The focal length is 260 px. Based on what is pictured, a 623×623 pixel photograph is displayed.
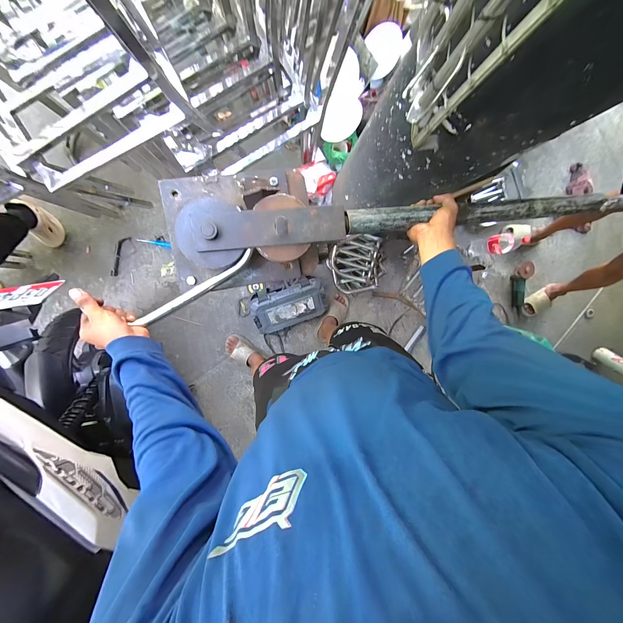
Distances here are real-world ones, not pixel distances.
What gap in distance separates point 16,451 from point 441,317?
3.123 feet

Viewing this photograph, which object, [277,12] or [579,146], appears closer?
[277,12]

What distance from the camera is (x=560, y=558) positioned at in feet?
0.447

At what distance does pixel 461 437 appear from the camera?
0.698 feet

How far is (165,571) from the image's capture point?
0.723 ft

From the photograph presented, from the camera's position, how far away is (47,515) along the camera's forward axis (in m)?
0.648

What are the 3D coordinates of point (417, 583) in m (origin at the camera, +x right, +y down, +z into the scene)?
(0.058, 0.148, 0.143)

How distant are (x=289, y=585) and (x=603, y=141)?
2.628 metres

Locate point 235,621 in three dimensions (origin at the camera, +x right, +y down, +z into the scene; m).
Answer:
(-0.047, 0.191, 0.161)

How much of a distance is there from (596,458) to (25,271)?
6.425ft

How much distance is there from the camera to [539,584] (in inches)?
5.13

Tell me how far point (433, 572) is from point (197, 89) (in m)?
1.258

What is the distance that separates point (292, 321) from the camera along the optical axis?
4.477 ft

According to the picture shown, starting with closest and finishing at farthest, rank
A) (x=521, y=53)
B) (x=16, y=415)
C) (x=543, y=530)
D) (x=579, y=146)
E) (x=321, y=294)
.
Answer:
(x=543, y=530)
(x=521, y=53)
(x=16, y=415)
(x=321, y=294)
(x=579, y=146)

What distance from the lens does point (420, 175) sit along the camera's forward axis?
76.3 centimetres

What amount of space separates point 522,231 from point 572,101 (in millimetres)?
1335

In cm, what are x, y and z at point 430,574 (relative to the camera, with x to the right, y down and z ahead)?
(6.4, 14.3, 14.3)

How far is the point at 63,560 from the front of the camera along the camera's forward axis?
0.739 metres

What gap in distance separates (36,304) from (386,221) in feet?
3.248

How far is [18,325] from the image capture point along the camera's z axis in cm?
74.9

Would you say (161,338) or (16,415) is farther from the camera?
(161,338)

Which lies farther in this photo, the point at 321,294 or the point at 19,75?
the point at 321,294

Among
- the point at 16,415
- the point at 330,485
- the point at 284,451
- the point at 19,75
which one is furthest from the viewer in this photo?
the point at 19,75
